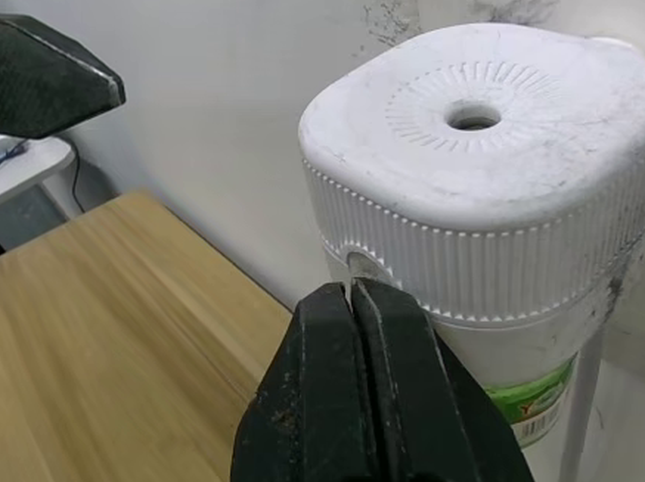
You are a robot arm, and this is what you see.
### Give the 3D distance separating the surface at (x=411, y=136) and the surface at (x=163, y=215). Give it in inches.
Just about 21.6 inches.

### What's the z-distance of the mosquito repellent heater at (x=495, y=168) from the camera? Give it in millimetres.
It's about 85 millimetres away.

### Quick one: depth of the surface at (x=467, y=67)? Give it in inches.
Somewhere near 4.2 inches.

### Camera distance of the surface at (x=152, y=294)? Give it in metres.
Approximately 0.516 metres.

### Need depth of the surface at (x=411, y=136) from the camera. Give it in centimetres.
About 9.4 centimetres.

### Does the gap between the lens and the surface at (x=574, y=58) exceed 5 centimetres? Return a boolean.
true

